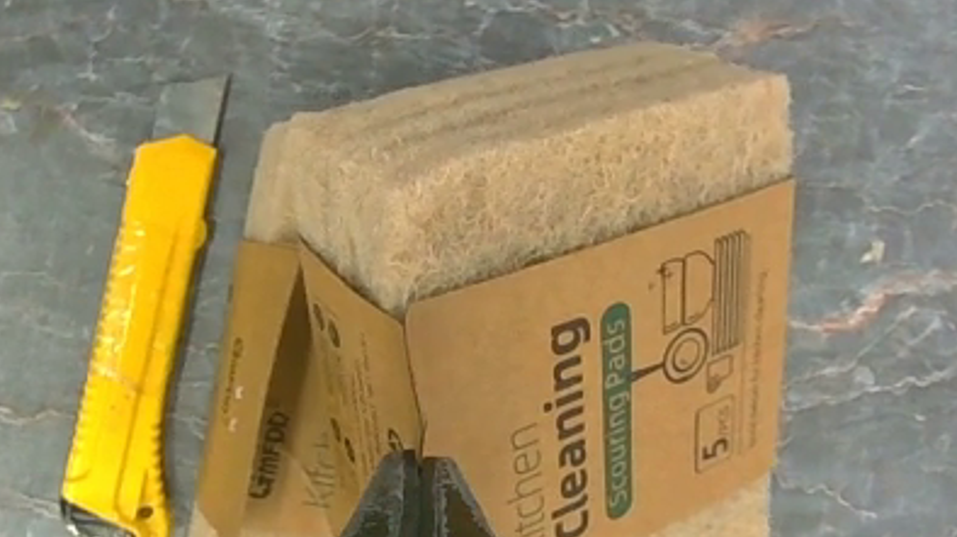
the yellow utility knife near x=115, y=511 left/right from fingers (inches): 4 left
